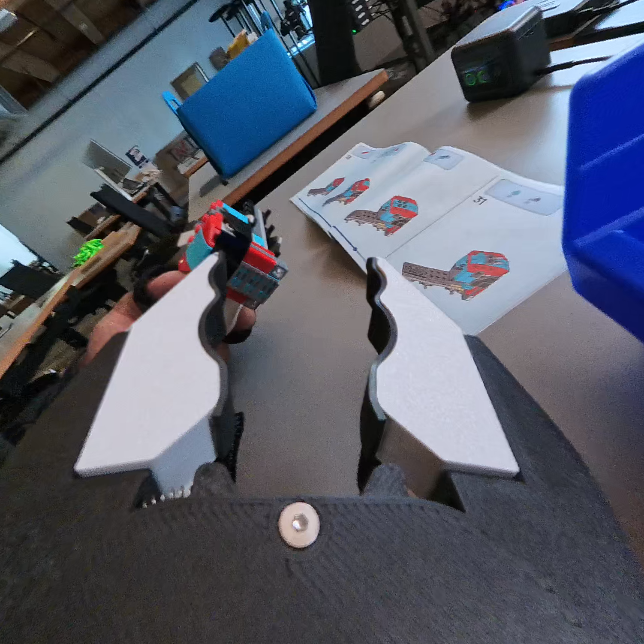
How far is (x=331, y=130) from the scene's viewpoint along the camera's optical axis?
105.8cm

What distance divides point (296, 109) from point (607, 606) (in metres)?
1.272

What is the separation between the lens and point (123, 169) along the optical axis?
11.112 feet

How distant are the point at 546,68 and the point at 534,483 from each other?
39.6 centimetres

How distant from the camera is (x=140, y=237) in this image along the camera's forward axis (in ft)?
8.802

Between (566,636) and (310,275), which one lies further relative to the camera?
(310,275)

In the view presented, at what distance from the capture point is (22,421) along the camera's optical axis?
0.443 m

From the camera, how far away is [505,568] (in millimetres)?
52

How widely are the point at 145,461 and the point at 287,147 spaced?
1069 millimetres

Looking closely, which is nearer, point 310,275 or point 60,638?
point 60,638

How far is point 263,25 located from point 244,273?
1285mm

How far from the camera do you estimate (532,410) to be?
7.9 cm

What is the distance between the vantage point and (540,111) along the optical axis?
0.294 metres

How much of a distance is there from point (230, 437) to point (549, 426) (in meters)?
0.067

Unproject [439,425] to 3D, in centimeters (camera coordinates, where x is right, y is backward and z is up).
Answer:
(2.3, -7.4, -2.0)

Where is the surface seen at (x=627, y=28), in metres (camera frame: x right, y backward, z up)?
(0.275, -0.307, 0.269)

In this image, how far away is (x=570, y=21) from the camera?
0.350m

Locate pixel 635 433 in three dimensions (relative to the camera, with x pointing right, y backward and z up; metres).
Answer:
(0.108, -0.134, -0.037)

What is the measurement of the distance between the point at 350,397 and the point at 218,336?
120 millimetres

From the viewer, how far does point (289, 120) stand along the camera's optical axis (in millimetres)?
1083
